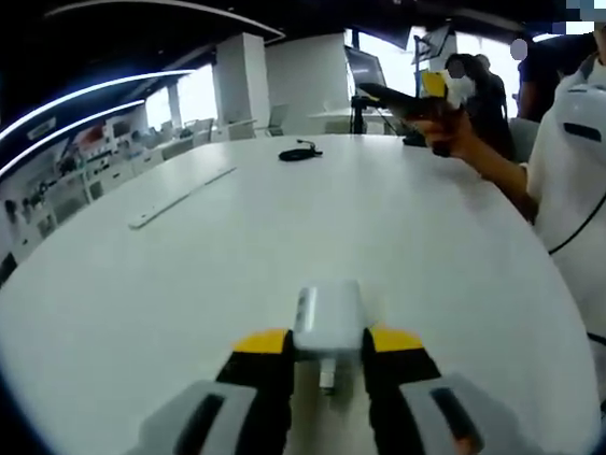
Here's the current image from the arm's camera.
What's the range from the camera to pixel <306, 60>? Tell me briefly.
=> It's 414 centimeters away.
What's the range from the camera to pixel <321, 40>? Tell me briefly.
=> It's 377 centimeters away.
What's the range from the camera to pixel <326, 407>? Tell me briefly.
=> It's 9 centimeters away.
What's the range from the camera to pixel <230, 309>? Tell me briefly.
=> It's 16 centimeters away.
